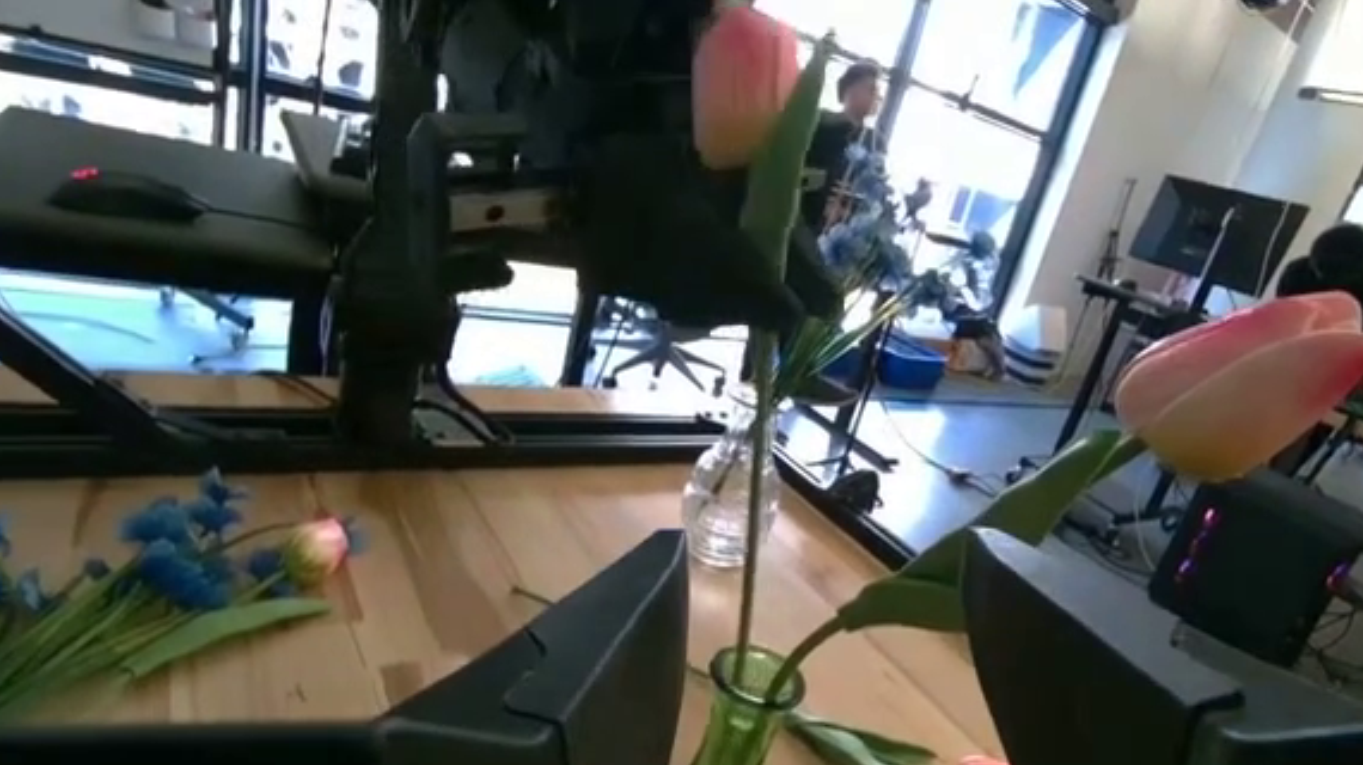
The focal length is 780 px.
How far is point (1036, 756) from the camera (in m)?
0.084
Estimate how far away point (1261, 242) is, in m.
3.046
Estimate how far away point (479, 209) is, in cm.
22.7
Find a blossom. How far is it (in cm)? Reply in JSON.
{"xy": [1239, 381], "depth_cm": 14.6}
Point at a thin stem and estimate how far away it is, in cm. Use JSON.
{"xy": [766, 335], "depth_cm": 25.1}
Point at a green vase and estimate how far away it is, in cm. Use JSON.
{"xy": [735, 742], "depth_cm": 28.4}
